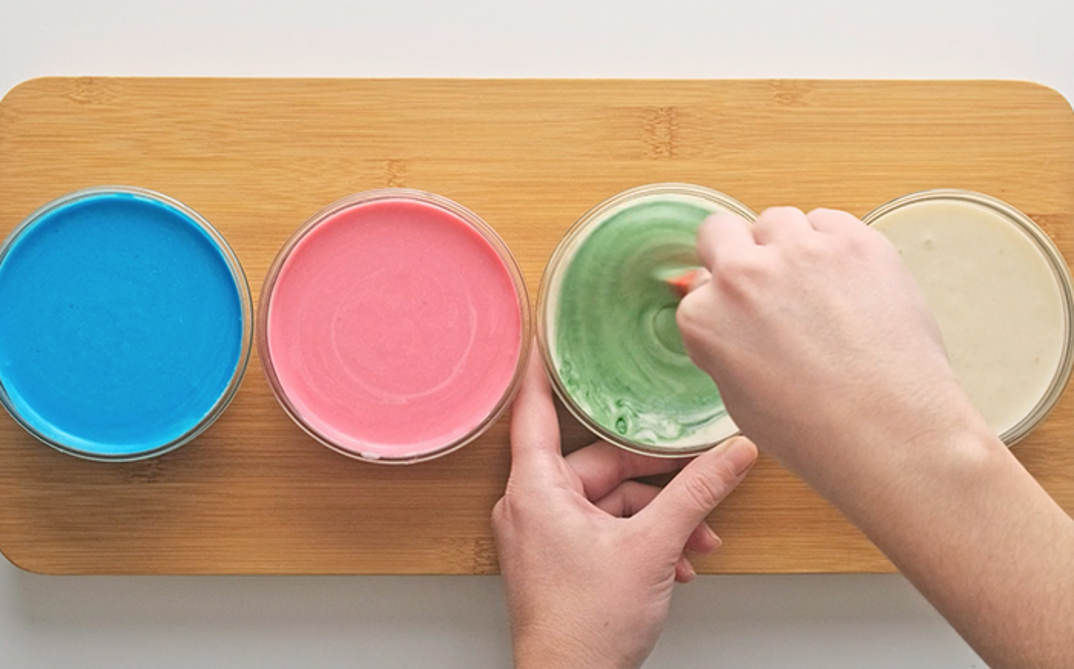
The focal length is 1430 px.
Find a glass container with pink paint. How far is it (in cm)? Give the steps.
Pixel: (393, 327)
Endpoints: (372, 459), (418, 192)
Apparent size = sqrt((418 - 372)**2 + (459 - 192)**2) = 271 px
Actual size ~ 11.5 cm
Depth = focal length * actual size / apparent size = 1430 * 11.5 / 271 = 60.7 cm
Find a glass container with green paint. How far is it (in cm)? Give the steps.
Pixel: (631, 322)
Endpoints: (628, 191), (637, 451)
Apparent size = sqrt((637 - 628)**2 + (451 - 191)**2) = 260 px
Actual size ~ 10.9 cm
Depth = focal length * actual size / apparent size = 1430 * 10.9 / 260 = 60.0 cm
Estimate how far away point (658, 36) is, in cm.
65.0
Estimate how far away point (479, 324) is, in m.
0.606
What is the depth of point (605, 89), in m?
0.623
